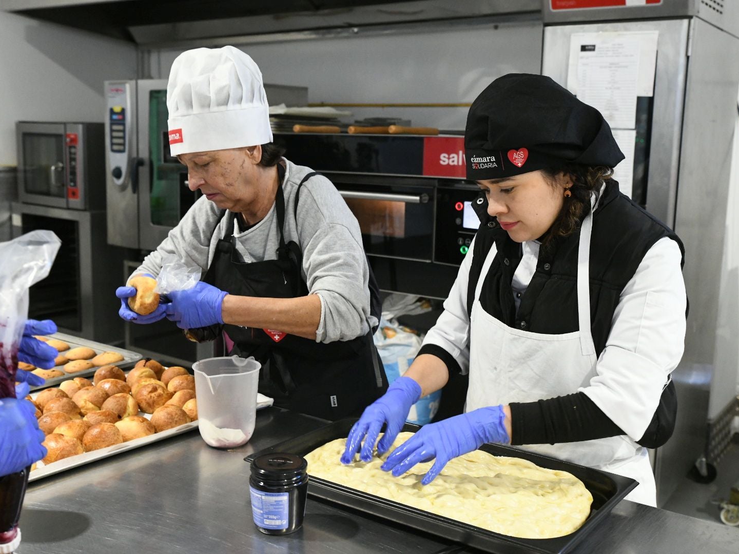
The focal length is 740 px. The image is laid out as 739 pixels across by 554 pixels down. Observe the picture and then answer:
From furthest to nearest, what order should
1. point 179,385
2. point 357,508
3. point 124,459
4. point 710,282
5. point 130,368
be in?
point 710,282 > point 130,368 > point 179,385 > point 124,459 > point 357,508

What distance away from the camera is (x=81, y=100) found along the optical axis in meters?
4.52

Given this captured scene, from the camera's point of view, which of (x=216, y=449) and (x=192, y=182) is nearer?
(x=216, y=449)

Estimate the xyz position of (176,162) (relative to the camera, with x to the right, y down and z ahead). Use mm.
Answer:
(-929, -551, 3599)

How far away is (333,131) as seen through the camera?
3.09 meters

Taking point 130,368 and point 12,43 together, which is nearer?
point 130,368

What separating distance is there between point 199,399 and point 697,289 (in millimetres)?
2044

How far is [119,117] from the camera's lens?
12.4 feet

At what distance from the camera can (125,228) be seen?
3.84 metres

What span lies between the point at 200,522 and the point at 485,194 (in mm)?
936

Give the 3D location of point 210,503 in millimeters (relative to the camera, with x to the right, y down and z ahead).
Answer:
(-290, 414, 1359)

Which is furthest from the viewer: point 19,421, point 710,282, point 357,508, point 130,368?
point 710,282

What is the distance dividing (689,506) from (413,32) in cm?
245

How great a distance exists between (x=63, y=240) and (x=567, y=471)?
3.48 metres

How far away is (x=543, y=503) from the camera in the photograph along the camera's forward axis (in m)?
1.31

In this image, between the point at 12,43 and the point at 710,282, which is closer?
the point at 710,282

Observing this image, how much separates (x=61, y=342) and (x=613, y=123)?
1.96 metres

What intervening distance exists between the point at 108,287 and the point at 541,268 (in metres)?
3.07

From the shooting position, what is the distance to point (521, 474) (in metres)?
1.46

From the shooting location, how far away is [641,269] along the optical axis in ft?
4.85

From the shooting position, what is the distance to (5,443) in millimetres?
911

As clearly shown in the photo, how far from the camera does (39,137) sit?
4047mm

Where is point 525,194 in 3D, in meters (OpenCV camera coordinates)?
(0.32, -0.17, 1.51)
